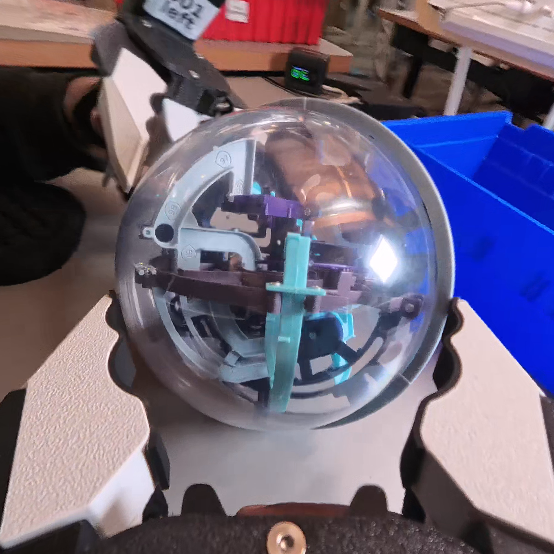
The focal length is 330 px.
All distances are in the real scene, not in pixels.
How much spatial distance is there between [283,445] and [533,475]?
15.4cm

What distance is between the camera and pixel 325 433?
0.20 m

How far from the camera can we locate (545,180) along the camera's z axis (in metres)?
0.38

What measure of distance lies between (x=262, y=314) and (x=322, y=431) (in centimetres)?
11.5

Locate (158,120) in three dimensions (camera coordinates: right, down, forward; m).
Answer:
(-0.061, -0.080, 0.185)

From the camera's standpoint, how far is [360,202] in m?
0.13

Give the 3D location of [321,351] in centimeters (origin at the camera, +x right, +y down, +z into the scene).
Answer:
(1.7, 3.0, 12.4)

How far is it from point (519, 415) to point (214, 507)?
0.07 m

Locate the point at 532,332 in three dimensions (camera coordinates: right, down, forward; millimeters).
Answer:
(193, 43, 237)

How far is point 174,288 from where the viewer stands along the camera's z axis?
4.86 inches

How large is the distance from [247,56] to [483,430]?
78.5cm

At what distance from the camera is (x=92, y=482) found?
2.29 inches

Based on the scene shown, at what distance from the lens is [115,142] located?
6.33 inches

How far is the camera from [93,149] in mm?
290

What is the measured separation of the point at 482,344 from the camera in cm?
9.3

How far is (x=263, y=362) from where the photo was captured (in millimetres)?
126
